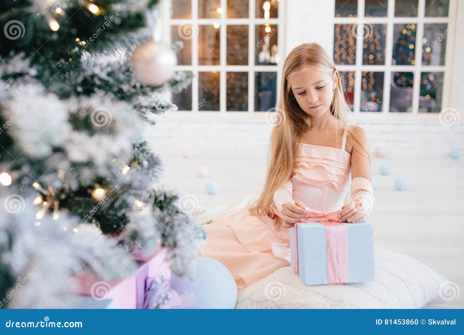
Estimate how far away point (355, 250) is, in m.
1.10
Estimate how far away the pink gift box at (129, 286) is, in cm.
92.7
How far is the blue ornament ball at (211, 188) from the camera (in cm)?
260.4
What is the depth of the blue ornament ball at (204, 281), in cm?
106.3
